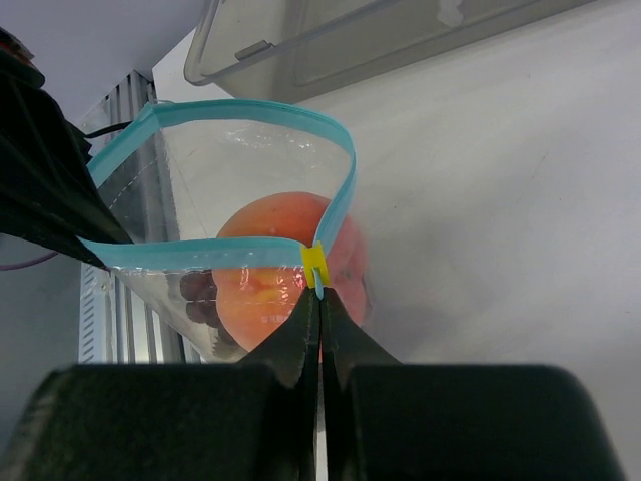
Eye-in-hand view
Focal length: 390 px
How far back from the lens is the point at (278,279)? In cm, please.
around 15.7 cm
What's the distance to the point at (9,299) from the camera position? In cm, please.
around 59.8 cm
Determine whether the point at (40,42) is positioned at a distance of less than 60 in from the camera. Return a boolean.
true
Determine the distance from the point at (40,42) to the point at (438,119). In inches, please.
around 26.6 in
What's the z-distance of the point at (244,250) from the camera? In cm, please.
around 15.0 cm
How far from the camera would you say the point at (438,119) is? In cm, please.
around 31.7 cm
